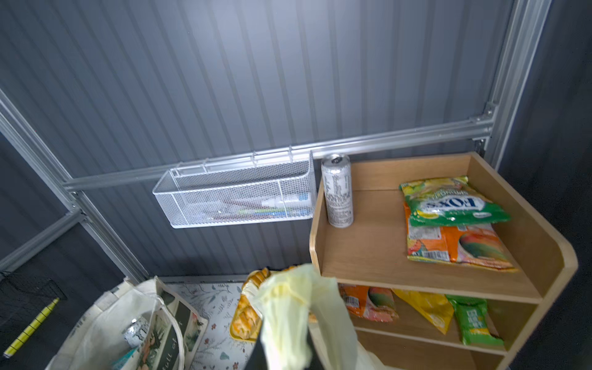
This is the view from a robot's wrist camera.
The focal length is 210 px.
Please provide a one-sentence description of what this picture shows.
The picture shows a small shelving unit holding packaged goods beside a hanging white basket, with a tote bag at the lower left and a pale, blurry object in the foreground, all against dark grey panelled walls.
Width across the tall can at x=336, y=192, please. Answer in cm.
5.4
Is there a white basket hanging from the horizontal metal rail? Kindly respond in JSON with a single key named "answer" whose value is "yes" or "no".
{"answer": "yes"}
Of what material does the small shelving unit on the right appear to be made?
It appears to be made of wood or a wood-like board.
